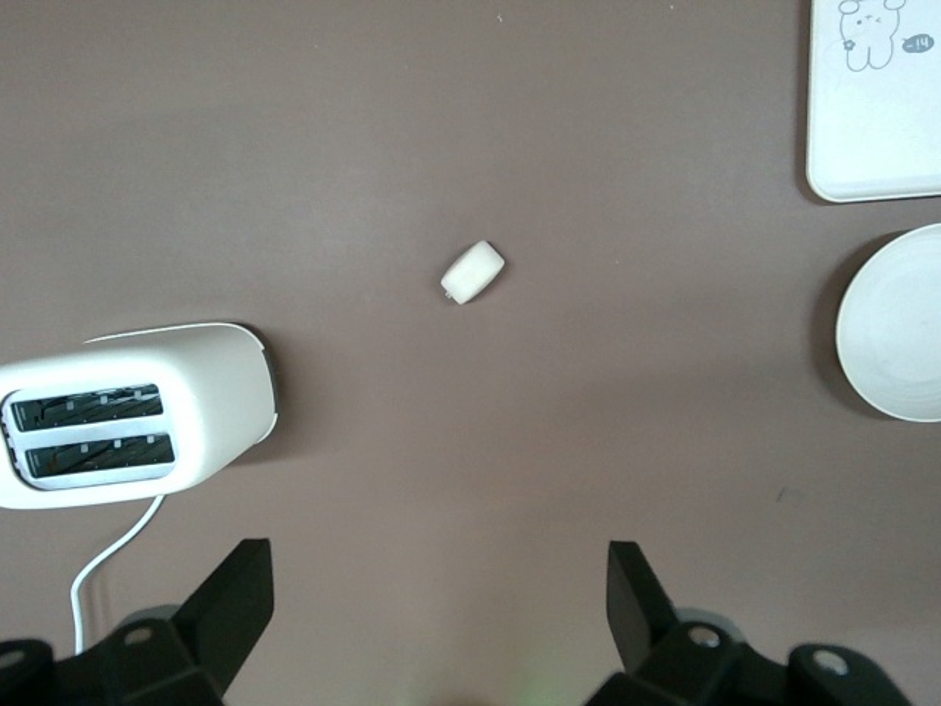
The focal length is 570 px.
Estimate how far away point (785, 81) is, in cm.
54.8
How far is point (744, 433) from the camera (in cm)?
61.1
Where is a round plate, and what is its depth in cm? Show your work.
Position in the image: (890, 309)
Edges: (888, 244), (888, 414)
Apparent size = 414 - 244 = 170 px
Real size ≈ 17.3 cm
Depth = focal length · real size / apparent size = 570 · 17.3 / 170 = 58.0 cm
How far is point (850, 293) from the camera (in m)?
0.571
